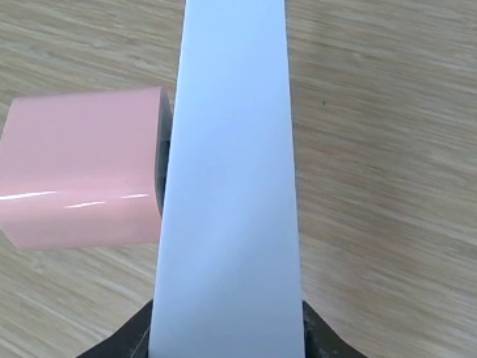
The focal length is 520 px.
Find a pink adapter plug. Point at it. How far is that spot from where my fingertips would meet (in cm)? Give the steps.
Where the fingertips would meet: at (229, 312), depth ≈ 14.9 cm
Pink adapter plug: at (81, 158), depth ≈ 12.7 cm
Forward = object depth - fingertip depth = 12.7 - 14.9 = -2.2 cm
Right of the fingertips ≈ -3.6 cm
Down from the fingertips ≈ -4.1 cm
Total distance = √(forward² + right² + down²) = √((-2.2)² + (-3.6)² + (-4.1)²) = 5.9 cm
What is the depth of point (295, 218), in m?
0.115
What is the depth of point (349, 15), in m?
0.274
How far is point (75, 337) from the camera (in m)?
0.324
